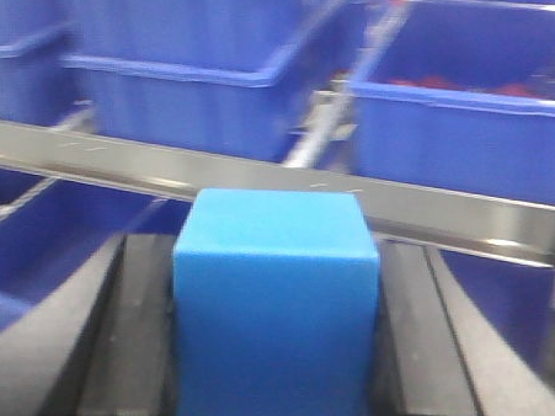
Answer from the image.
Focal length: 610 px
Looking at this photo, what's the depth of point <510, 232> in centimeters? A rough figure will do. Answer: Approximately 85 cm.
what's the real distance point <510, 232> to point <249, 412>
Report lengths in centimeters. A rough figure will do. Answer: That's roughly 81 cm.
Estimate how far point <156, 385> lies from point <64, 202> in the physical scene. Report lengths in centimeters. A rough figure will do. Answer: ~164 cm
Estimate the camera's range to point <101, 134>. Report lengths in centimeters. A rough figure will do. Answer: I'd say 104 cm.
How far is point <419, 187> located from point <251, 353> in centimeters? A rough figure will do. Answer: 79 cm or so.
